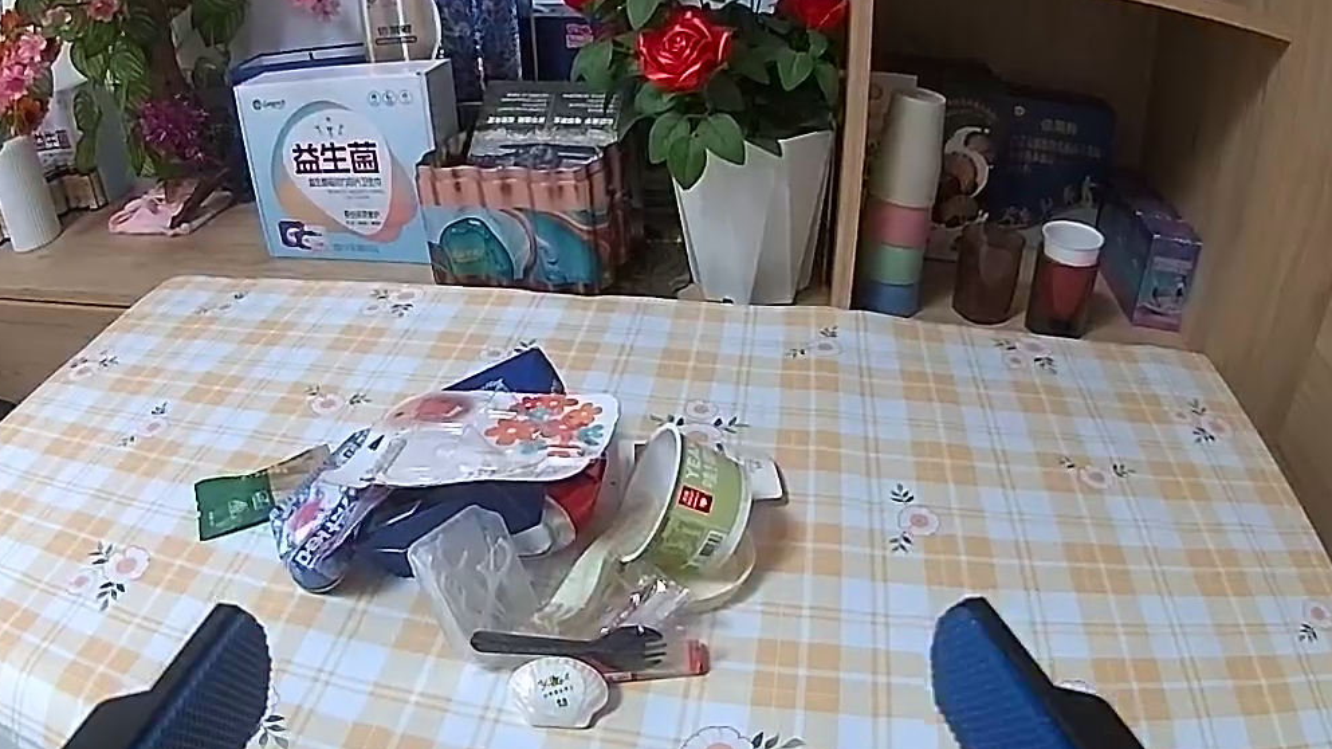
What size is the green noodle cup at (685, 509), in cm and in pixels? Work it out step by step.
Physical size ~ 8.0 cm
Endpoints: (667, 575), (705, 444)
Size in pixels = sqrt((705 - 667)**2 + (575 - 444)**2) = 136 px
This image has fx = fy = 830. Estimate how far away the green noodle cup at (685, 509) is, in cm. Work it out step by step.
Depth = focal length * physical size / size in pixels = 830 * 8.0 / 136 = 48.8 cm
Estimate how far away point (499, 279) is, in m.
0.88
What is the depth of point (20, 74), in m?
0.75
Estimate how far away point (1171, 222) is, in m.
0.76
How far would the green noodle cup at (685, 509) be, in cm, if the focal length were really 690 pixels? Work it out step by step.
Depth = focal length * physical size / size in pixels = 690 * 8.0 / 136 = 40.6 cm
